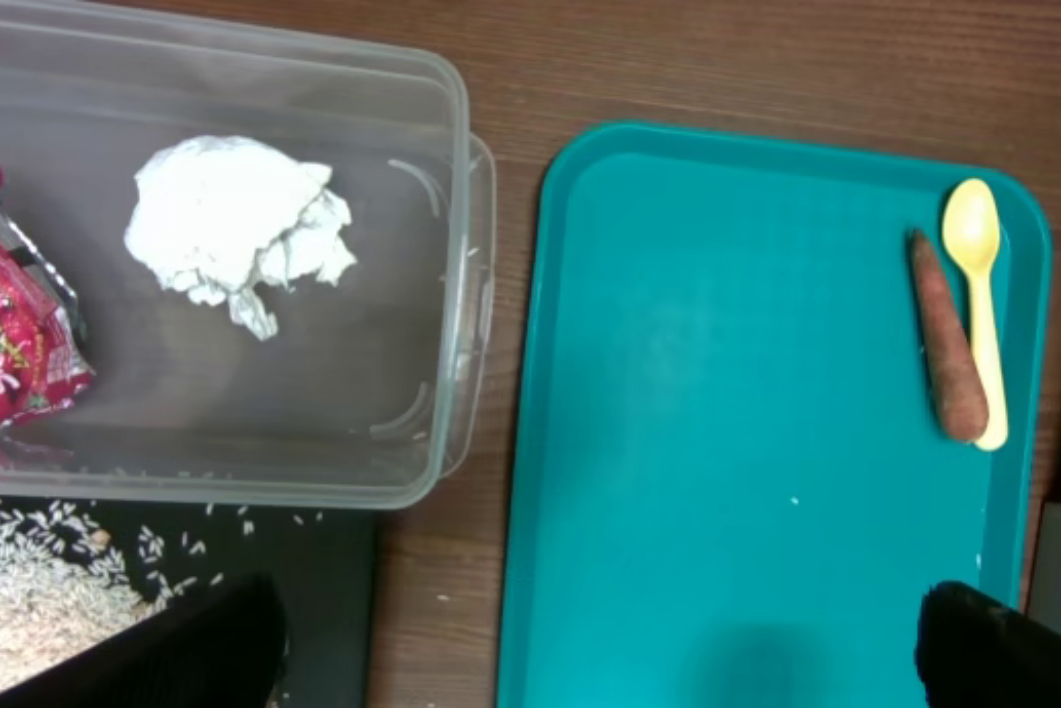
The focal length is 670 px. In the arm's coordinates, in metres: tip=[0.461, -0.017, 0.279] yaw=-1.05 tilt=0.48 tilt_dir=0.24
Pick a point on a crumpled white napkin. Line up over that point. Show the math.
Crumpled white napkin: at (232, 222)
Going straight down, the gripper lands at: (531, 432)
Gap right in the picture ≈ -0.142 m
Gap up in the picture ≈ 0.102 m
Picture right, in the arm's axes = (cos(yaw), sin(yaw)) = (cos(-1.05), sin(-1.05)) = (0.498, -0.867)
Picture up, in the arm's axes = (-sin(yaw), cos(yaw)) = (0.867, 0.498)
Move = gap right · picture right + gap up · picture up = -0.142 · (0.498, -0.867) + 0.102 · (0.867, 0.498) = (0.018, 0.174) m
Target = tip + move = (0.461, -0.017) + (0.018, 0.174) = (0.479, 0.157) m
Length of the move = √(0.018² + 0.174²) = 0.175 m
Already lined up (within 0.02 m)? 0.175 ≥ 0.02, so no
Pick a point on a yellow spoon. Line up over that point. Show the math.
Yellow spoon: at (981, 288)
Going straight down, the gripper lands at: (531, 432)
Gap right in the picture ≈ 0.261 m
Gap up in the picture ≈ 0.084 m
Picture right, in the arm's axes = (cos(yaw), sin(yaw)) = (cos(-1.05), sin(-1.05)) = (0.498, -0.867)
Picture up, in the arm's axes = (-sin(yaw), cos(yaw)) = (0.867, 0.498)
Move = gap right · picture right + gap up · picture up = 0.261 · (0.498, -0.867) + 0.084 · (0.867, 0.498) = (0.203, -0.184) m
Target = tip + move = (0.461, -0.017) + (0.203, -0.184) = (0.664, -0.201) m
Length of the move = √(0.203² + (-0.184)²) = 0.274 m
Already lined up (within 0.02 m)? 0.274 ≥ 0.02, so no
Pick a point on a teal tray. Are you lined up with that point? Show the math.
Teal tray: at (743, 411)
Going straight down, the gripper lands at: (531, 432)
Gap right in the picture ≈ 0.122 m
Gap up in the picture ≈ 0.011 m
Picture right, in the arm's axes = (cos(yaw), sin(yaw)) = (cos(-1.05), sin(-1.05)) = (0.498, -0.867)
Picture up, in the arm's axes = (-sin(yaw), cos(yaw)) = (0.867, 0.498)
Move = gap right · picture right + gap up · picture up = 0.122 · (0.498, -0.867) + 0.011 · (0.867, 0.498) = (0.070, -0.100) m
Target = tip + move = (0.461, -0.017) + (0.070, -0.100) = (0.531, -0.117) m
Length of the move = √(0.070² + (-0.100)²) = 0.122 m
Lined up (within 0.02 m)? 0.122 ≥ 0.02, so no
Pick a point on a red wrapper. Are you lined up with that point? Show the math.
Red wrapper: at (5, 308)
Going straight down, the gripper lands at: (531, 432)
Gap right in the picture ≈ -0.244 m
Gap up in the picture ≈ 0.061 m
Picture right, in the arm's axes = (cos(yaw), sin(yaw)) = (cos(-1.05), sin(-1.05)) = (0.498, -0.867)
Picture up, in the arm's axes = (-sin(yaw), cos(yaw)) = (0.867, 0.498)
Move = gap right · picture right + gap up · picture up = -0.244 · (0.498, -0.867) + 0.061 · (0.867, 0.498) = (-0.069, 0.242) m
Target = tip + move = (0.461, -0.017) + (-0.069, 0.242) = (0.392, 0.225) m
Length of the move = √((-0.069)² + 0.242²) = 0.252 m
Lined up (within 0.02 m)? 0.252 ≥ 0.02, so no
